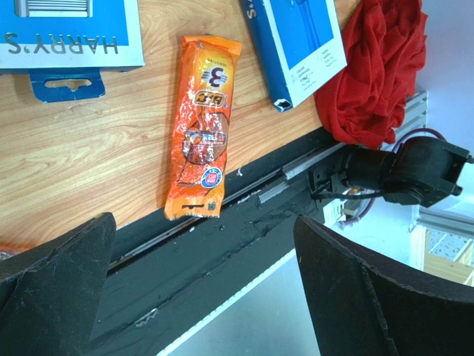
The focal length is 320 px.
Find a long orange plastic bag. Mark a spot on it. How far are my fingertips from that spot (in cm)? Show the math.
Where the fingertips would meet: pixel (204, 222), depth ≈ 14.9 cm
Long orange plastic bag: pixel (211, 52), depth ≈ 30.6 cm
Forward = object depth - fingertip depth = 30.6 - 14.9 = 15.7 cm
Right of the fingertips ≈ 0.6 cm
Down from the fingertips ≈ -14.2 cm
Distance = √(forward² + right² + down²) = √(15.7² + 0.6² + (-14.2)²) = 21.2 cm
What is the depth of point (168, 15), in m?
0.29
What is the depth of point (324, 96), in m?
0.43
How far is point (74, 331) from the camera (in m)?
0.10
